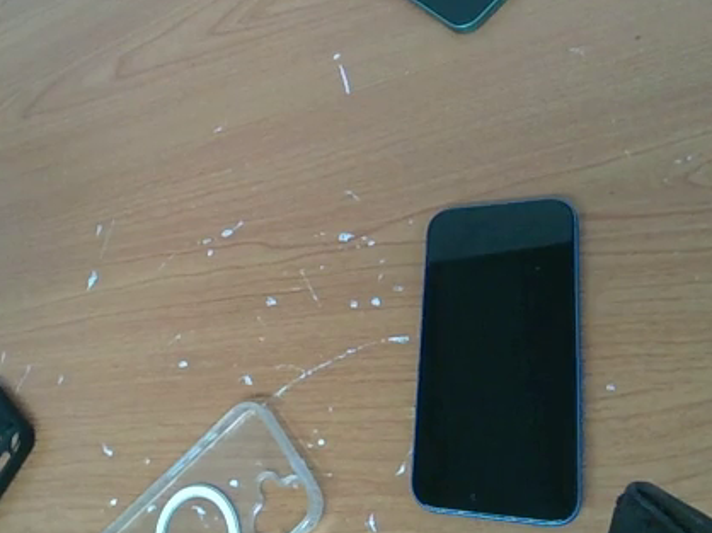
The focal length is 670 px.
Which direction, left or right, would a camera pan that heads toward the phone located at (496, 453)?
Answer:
right
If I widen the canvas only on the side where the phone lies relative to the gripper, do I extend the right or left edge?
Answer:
right
